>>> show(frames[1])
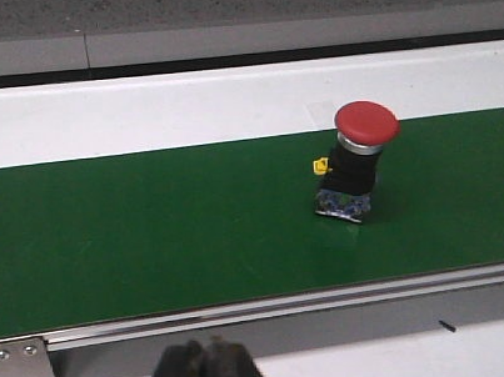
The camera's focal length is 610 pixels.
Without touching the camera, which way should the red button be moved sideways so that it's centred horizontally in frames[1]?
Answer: left
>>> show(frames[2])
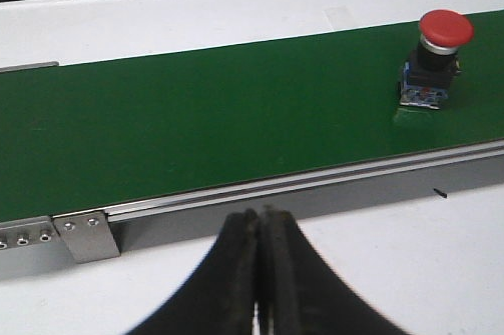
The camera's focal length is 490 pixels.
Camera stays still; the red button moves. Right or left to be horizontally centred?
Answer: left
